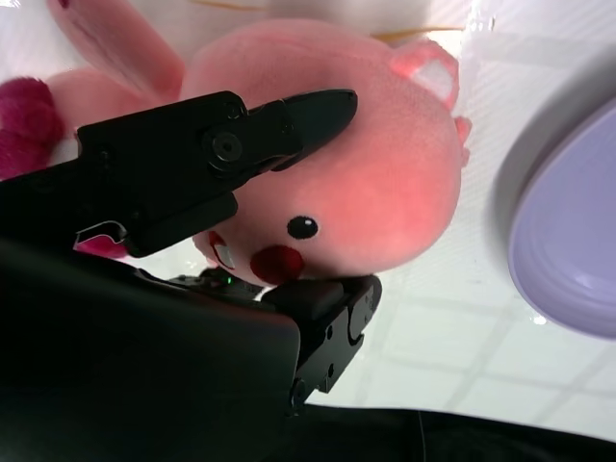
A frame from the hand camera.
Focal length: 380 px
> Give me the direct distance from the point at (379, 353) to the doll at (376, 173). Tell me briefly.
approx 267mm
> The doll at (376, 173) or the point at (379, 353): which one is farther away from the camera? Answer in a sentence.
It would be the point at (379, 353).
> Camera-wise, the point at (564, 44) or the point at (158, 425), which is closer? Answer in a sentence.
The point at (158, 425) is in front.
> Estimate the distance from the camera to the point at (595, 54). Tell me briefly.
169mm or so.
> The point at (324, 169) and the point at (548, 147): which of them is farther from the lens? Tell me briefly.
The point at (548, 147).
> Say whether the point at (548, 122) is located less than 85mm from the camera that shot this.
No
